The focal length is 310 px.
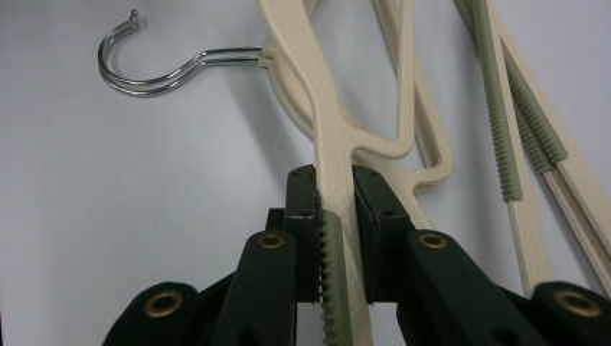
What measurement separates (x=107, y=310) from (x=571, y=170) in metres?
0.19

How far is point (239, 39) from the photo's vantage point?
163mm

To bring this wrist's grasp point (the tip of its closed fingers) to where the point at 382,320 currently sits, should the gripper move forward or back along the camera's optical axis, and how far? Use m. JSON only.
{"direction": "back", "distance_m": 0.018}

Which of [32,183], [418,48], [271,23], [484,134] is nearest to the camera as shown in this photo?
[271,23]

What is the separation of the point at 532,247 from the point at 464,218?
0.03 m

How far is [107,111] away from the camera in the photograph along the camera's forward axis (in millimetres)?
138

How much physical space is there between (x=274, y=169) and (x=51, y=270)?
88mm

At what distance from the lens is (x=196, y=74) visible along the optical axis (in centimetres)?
15.1

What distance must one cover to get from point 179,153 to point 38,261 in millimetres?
62

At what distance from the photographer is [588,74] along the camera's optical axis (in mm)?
169

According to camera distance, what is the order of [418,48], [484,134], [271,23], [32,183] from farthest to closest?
[418,48] > [484,134] > [32,183] > [271,23]

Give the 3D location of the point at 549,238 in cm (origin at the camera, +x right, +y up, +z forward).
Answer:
(10.0, -2.6, 12.7)

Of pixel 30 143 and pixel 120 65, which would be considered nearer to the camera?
pixel 30 143

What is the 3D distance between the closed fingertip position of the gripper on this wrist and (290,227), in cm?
3.9

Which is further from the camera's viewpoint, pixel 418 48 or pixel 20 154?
pixel 418 48

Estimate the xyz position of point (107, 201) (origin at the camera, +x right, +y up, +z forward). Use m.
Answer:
(-0.077, -0.011, 0.121)

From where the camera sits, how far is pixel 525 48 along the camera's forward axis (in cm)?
17.4

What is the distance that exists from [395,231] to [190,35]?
0.15 meters

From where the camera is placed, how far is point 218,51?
0.16 meters

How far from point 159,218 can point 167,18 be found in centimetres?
11.1

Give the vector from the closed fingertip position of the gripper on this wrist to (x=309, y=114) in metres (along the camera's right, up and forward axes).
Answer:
(-0.007, 0.034, 0.025)

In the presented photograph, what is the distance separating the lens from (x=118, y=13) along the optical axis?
16.4 centimetres

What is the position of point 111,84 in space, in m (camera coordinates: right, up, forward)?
(-0.089, 0.041, 0.144)

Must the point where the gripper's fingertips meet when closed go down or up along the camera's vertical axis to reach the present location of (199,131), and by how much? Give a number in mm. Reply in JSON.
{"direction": "up", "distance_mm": 27}

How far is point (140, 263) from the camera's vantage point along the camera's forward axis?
11.2 centimetres

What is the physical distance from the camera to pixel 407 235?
0.07m

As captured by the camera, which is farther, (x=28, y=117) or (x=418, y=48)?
(x=418, y=48)
